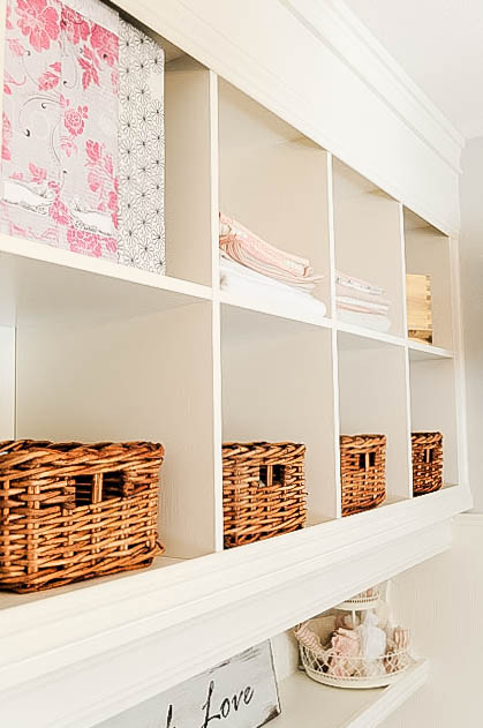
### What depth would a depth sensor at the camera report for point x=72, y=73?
Depth: 203 cm.

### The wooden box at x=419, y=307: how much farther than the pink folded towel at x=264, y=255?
Around 95 cm, I think.

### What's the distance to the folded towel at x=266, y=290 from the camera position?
Looks like 250 cm.

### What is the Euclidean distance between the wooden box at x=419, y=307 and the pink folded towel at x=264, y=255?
It's about 104 cm.

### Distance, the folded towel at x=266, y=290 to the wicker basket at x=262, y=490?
approx 40 cm

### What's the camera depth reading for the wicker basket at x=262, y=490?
242 cm from the camera.

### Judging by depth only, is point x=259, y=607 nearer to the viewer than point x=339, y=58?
yes

